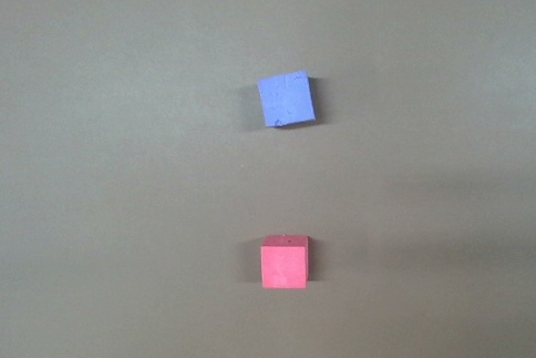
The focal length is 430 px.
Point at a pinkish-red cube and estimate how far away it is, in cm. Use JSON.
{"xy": [285, 262], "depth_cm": 58.1}
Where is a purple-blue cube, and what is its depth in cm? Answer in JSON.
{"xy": [286, 101], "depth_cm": 53.2}
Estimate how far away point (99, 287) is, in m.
0.65
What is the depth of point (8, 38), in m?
0.58
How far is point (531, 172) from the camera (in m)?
0.60
